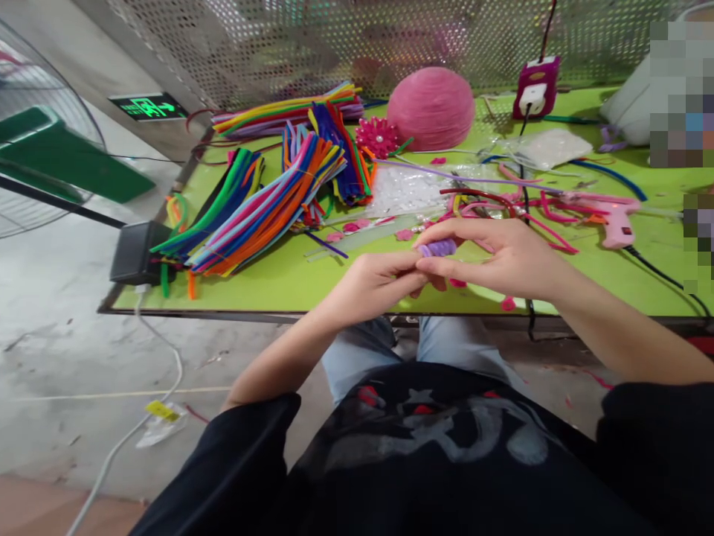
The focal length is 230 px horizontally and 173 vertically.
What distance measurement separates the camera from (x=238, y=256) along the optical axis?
1.172 ft

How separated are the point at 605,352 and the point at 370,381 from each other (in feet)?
0.961

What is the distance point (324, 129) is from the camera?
1.469 ft

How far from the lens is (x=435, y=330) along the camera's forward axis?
54.4 cm

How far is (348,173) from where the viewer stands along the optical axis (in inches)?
15.27

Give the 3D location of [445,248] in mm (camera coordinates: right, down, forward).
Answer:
(73, -21, 180)

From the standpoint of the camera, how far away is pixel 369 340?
0.594m

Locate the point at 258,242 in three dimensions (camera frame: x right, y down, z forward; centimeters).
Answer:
(-13.5, -4.8, 35.4)

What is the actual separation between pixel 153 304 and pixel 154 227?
16.0 cm

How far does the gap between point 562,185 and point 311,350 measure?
489 millimetres

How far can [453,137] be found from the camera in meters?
0.403

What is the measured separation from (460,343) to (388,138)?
574 millimetres

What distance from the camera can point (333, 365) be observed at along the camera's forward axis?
0.553 metres

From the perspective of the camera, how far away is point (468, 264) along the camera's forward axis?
16.4cm

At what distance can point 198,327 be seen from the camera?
4.409ft

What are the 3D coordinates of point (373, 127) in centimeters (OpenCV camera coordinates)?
(3.2, -32.5, 41.1)

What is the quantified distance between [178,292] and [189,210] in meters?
0.213

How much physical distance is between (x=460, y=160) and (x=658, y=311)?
0.410 m
